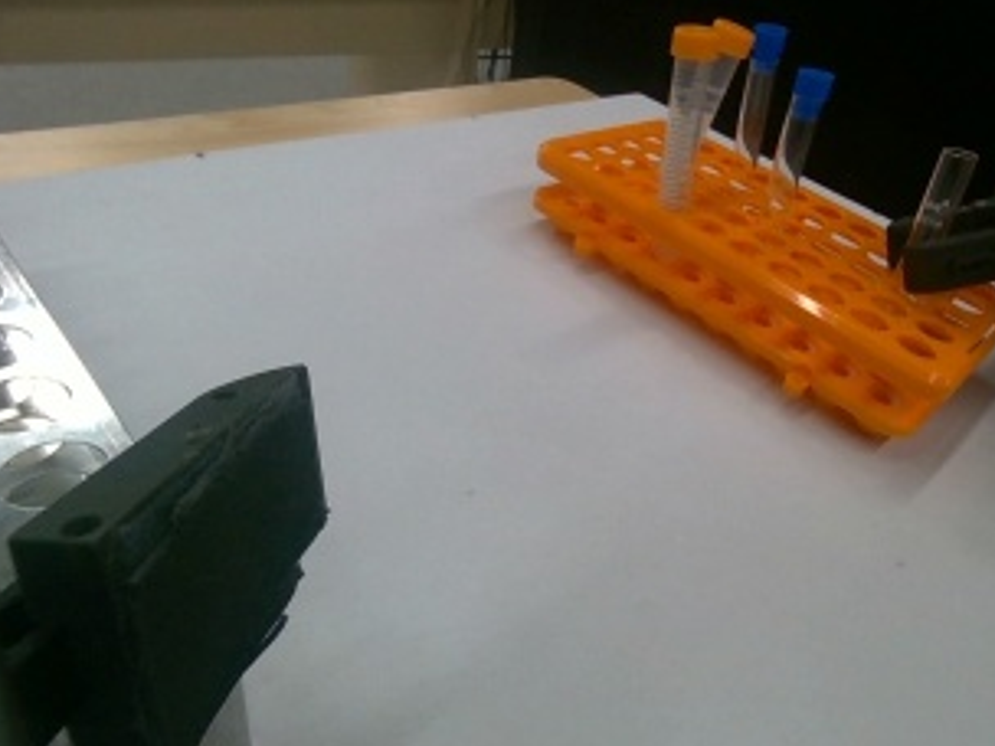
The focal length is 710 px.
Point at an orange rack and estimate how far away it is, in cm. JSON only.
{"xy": [774, 273], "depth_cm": 33.7}
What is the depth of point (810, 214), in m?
0.392
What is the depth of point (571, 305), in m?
0.361
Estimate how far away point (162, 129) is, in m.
0.462
